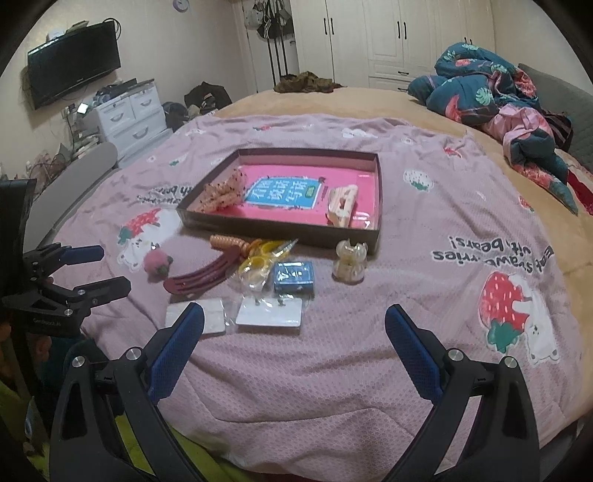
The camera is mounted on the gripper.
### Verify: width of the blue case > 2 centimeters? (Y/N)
Y

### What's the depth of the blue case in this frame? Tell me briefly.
I'd say 23.5 centimeters.

